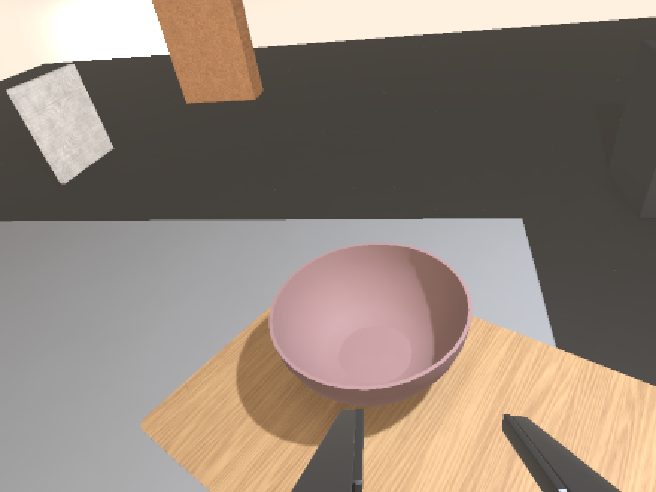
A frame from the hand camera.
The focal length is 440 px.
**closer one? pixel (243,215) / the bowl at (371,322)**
The bowl at (371,322), by the look of it.

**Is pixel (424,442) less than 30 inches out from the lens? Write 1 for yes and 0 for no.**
1

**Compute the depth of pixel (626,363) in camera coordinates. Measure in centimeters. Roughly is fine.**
About 107 centimeters from the camera.

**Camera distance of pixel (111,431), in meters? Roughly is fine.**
Roughly 0.41 meters.

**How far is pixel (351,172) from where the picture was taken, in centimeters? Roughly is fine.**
Close to 214 centimeters.

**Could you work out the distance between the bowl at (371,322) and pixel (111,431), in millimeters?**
Straight line: 260 millimeters.

